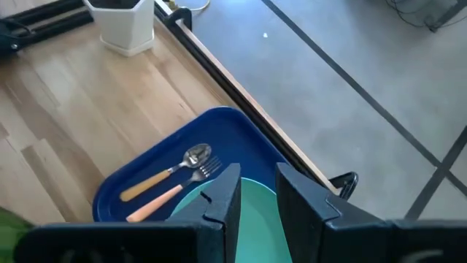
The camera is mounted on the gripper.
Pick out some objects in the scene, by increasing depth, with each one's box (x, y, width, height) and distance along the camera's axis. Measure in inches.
- green object: [0, 207, 34, 56], 15.1 in
- green object: [172, 178, 120, 85], 18.1 in
- spoon with yellow handle: [120, 143, 92, 59], 19.3 in
- white hexagonal pot: [83, 0, 71, 56], 19.6 in
- blue tray: [93, 107, 194, 114], 21.1 in

